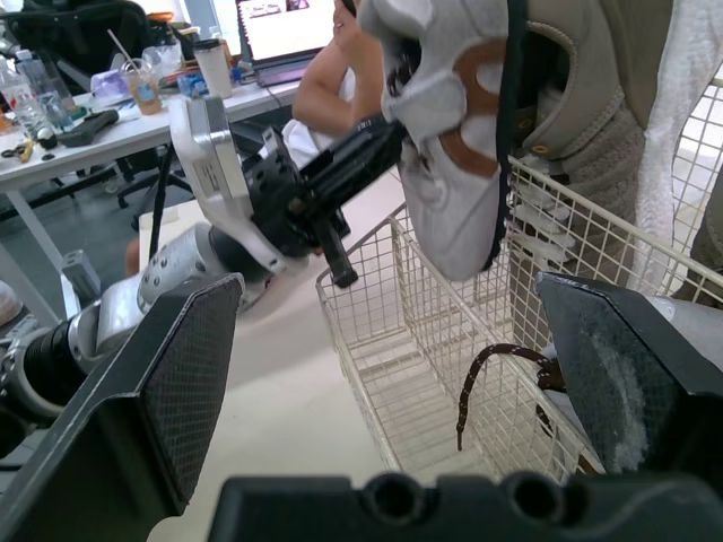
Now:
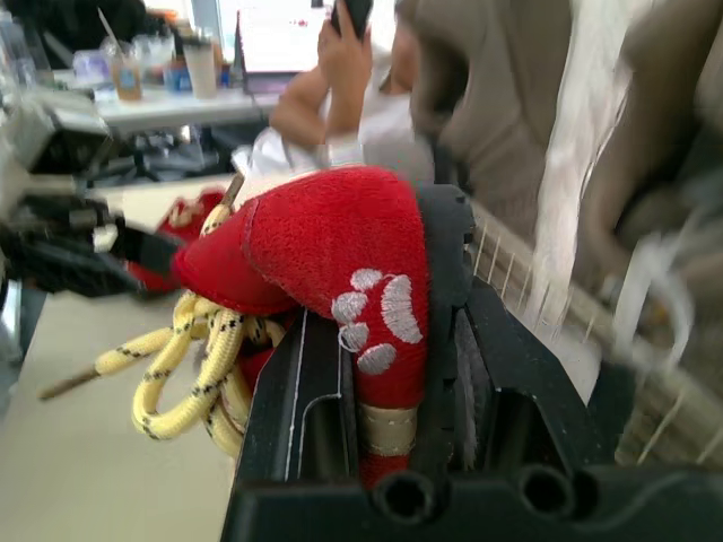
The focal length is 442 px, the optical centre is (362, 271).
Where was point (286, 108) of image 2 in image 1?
[307, 97]
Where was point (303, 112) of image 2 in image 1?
[324, 98]
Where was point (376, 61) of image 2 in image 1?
hidden
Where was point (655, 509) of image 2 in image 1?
on the gripper
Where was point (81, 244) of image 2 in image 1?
hidden
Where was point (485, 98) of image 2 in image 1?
[582, 92]
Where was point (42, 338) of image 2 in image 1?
hidden
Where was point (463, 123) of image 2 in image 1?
[559, 118]
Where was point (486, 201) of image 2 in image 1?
[585, 189]
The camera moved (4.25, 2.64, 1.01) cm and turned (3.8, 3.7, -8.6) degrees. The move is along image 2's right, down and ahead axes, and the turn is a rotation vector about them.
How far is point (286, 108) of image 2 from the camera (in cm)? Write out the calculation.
Same point in image 1: (307, 97)
Lens distortion: small
Without the rotation = (307, 97) rotated by (-3.8, -3.7, 8.6) degrees = (304, 120)
Shift in x = 304 - 286 = 18 px
Pixels from centre = 304 - 362 = -58 px
Depth = (focal length * move right - pixels from centre * move ahead) / shift = (442 * 4.25 - (-58) * 1.01) / 18 = (1878.5 - (-58.58)) / 18 = 1937.08 / 18 = 107.6 cm
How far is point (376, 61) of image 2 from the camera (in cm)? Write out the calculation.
Same point in image 1: hidden, so can't triangulate
Estimated depth ≈ 99.1 cm
